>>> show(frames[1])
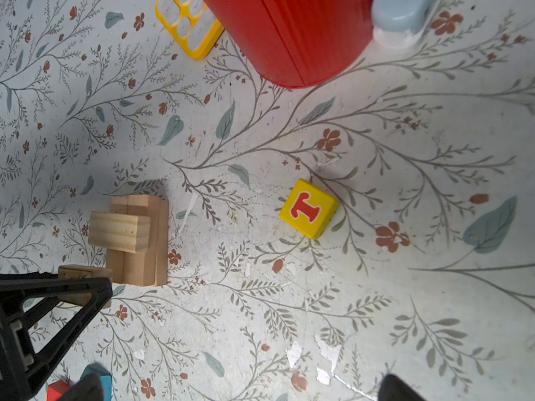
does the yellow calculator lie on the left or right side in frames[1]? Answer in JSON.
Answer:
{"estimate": "left"}
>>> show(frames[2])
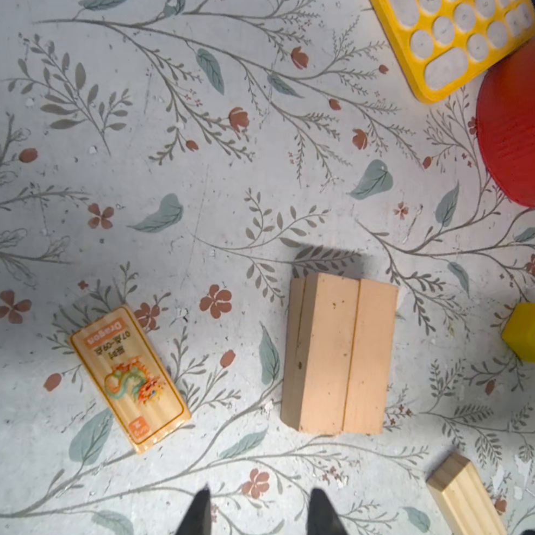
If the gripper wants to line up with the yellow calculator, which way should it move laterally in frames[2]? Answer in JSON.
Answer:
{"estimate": "right"}
